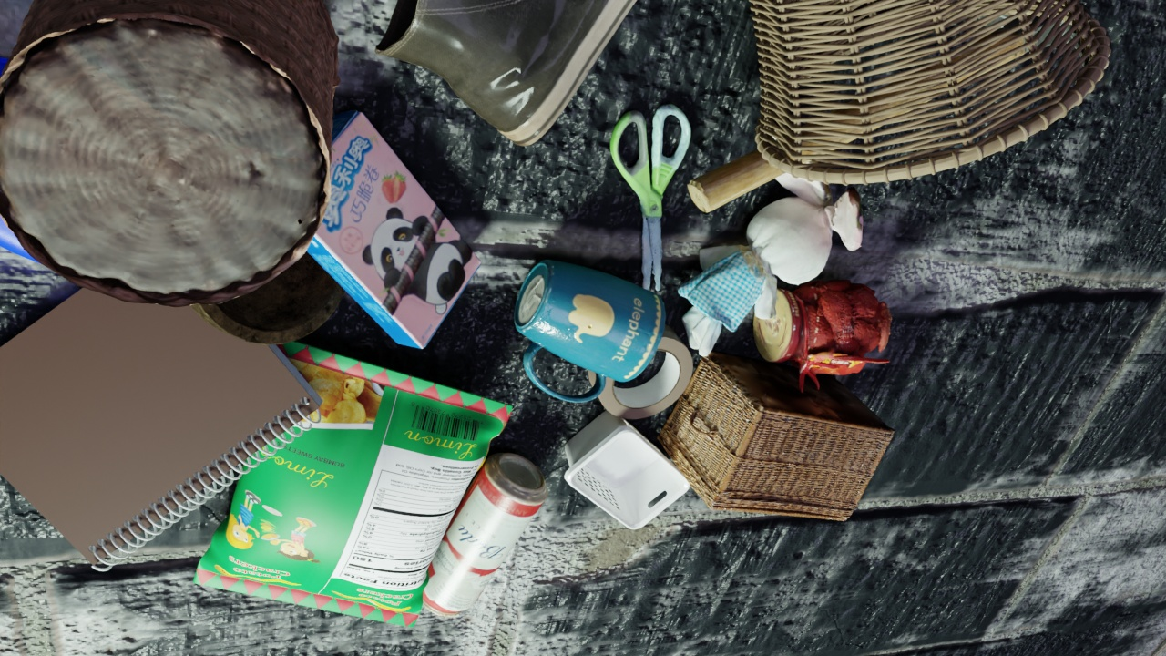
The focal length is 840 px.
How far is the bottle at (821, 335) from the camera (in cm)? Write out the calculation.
Opposite edges: (753, 332), (890, 332)
True size ≈ 13.0 cm
Size in pixels = 890 − 753 = 137 px
Depth = focal length × true size ÷ size in pixels = 840 × 13.0 ÷ 137 = 79.7 cm
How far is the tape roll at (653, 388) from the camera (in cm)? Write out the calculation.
Opposite edges: (611, 414), (688, 348)
True size ≈ 9.5 cm
Size in pixels = √((688 − 611)² + (414 − 348)²) = 101 px
Depth = focal length × true size ÷ size in pixels = 840 × 9.5 ÷ 101 = 79.0 cm
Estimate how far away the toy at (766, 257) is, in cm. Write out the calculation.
Opposite edges: (687, 338), (855, 191)
True size ≈ 19.3 cm
Size in pixels = √((855 − 687)² + (338 − 191)²) = 223 px
Depth = focal length × true size ÷ size in pixels = 840 × 19.3 ÷ 223 = 72.7 cm
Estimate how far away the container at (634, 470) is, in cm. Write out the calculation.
Opposite edges: (577, 433), (662, 511)
True size ≈ 11.5 cm
Size in pixels = √((662 − 577)² + (511 − 433)²) = 115 px
Depth = focal length × true size ÷ size in pixels = 840 × 11.5 ÷ 115 = 84.0 cm
